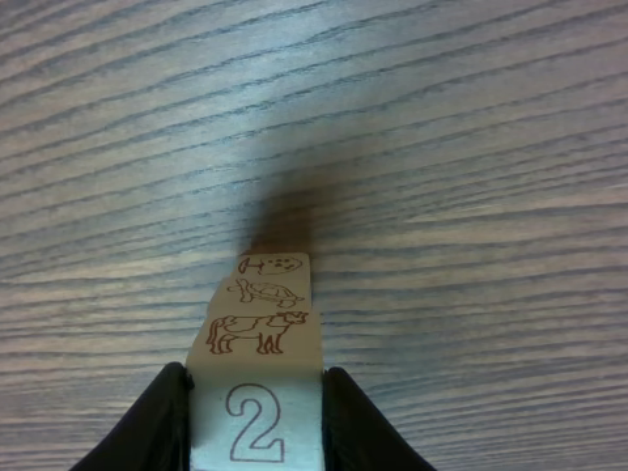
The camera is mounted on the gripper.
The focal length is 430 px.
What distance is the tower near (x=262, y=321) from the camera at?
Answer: around 4.4 inches
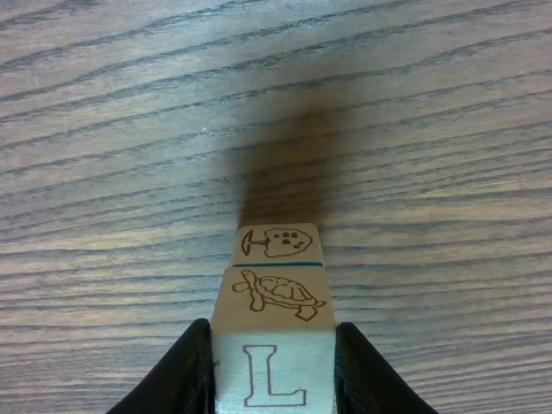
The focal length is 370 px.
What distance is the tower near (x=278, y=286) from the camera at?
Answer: around 4.1 inches
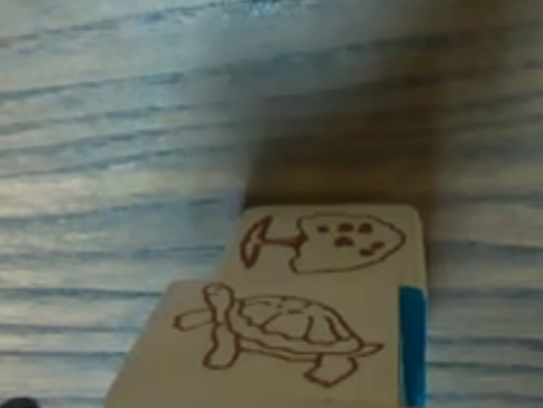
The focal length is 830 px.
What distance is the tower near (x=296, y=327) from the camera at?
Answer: around 3.9 inches
